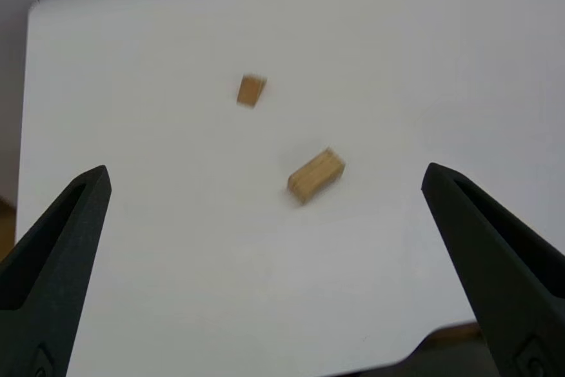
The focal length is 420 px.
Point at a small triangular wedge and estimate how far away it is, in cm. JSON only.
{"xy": [251, 90], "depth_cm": 53.8}
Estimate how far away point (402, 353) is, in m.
0.418
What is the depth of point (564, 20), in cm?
57.1
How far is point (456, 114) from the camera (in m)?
0.521
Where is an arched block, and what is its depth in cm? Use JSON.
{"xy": [316, 175], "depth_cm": 46.4}
